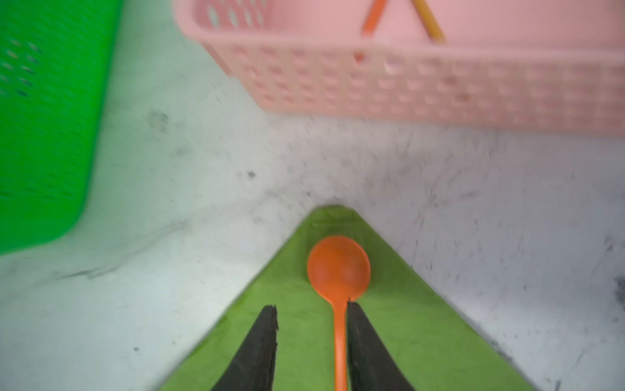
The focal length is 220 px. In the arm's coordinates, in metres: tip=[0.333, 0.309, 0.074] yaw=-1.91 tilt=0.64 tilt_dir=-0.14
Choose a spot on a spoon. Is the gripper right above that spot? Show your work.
Spoon: at (339, 267)
Going straight down, the gripper lands at: (318, 283)
Offset right in the picture ~ 0.014 m
Offset up in the picture ~ 0.011 m
Picture right, in the arm's axes = (cos(yaw), sin(yaw)) = (cos(-1.91), sin(-1.91)) = (-0.333, -0.943)
Picture up, in the arm's axes = (-sin(yaw), cos(yaw)) = (0.943, -0.333)
Move = offset right * picture right + offset up * picture up = 0.014 * (-0.333, -0.943) + 0.011 * (0.943, -0.333) = (0.006, -0.017) m
Goal = tip + move = (0.333, 0.309) + (0.006, -0.017) = (0.339, 0.292) m
Length of the move = sqrt(0.006**2 + (-0.017)**2) = 0.018 m
Lined up (within 0.02 m)? 0.018 < 0.02, so yes
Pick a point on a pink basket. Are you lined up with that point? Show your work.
Pink basket: at (528, 67)
Going straight down, the gripper lands at: (318, 283)
Offset right in the picture ~ 0.094 m
Offset up in the picture ~ 0.096 m
Picture right, in the arm's axes = (cos(yaw), sin(yaw)) = (cos(-1.91), sin(-1.91)) = (-0.333, -0.943)
Picture up, in the arm's axes = (-sin(yaw), cos(yaw)) = (0.943, -0.333)
Move = offset right * picture right + offset up * picture up = 0.094 * (-0.333, -0.943) + 0.096 * (0.943, -0.333) = (0.059, -0.121) m
Goal = tip + move = (0.333, 0.309) + (0.059, -0.121) = (0.392, 0.188) m
Length of the move = sqrt(0.059**2 + (-0.121)**2) = 0.135 m
Lined up (within 0.02 m)? 0.135 >= 0.02, so no
